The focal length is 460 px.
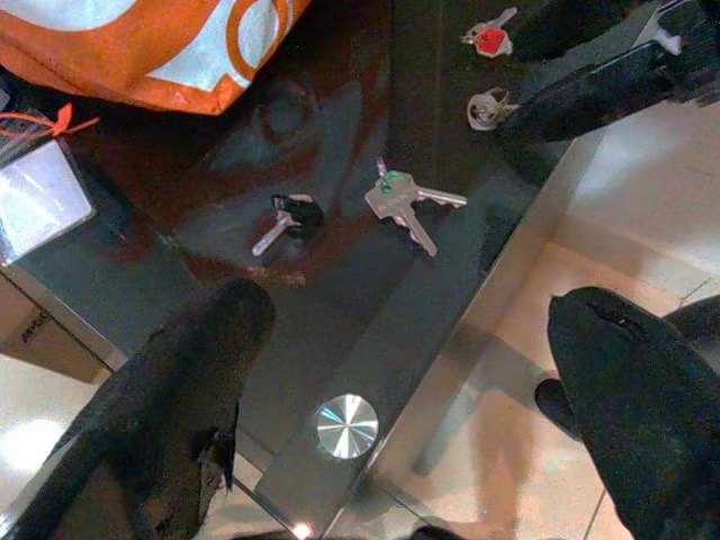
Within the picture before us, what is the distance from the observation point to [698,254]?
72.8 centimetres

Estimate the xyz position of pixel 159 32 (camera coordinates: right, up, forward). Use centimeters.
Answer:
(-11.5, 13.4, 25.3)

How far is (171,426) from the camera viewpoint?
0.064 meters

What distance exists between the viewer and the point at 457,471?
0.722 m

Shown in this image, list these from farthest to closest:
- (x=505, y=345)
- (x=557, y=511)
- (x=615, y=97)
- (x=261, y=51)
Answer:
(x=505, y=345)
(x=557, y=511)
(x=261, y=51)
(x=615, y=97)

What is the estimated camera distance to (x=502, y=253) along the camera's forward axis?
249mm

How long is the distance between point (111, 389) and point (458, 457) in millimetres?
747

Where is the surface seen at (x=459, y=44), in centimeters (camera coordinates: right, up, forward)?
(6.6, 15.6, 31.2)

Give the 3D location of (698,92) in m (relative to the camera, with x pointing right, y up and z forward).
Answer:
(0.130, 0.070, 0.177)

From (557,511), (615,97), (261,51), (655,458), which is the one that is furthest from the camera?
(557,511)

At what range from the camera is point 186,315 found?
0.259 feet

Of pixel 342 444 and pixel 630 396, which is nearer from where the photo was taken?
pixel 630 396

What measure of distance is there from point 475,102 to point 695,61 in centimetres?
13.1

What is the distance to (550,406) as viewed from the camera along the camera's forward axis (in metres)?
0.716

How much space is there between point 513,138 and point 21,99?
33.8 centimetres

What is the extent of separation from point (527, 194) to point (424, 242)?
0.225 feet

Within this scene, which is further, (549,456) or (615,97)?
(549,456)

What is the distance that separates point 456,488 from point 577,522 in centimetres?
18.1

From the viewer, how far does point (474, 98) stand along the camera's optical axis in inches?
11.33

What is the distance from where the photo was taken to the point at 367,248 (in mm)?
254

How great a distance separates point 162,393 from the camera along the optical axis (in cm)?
6.3

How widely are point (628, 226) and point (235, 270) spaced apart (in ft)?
2.381

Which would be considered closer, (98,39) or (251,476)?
(251,476)
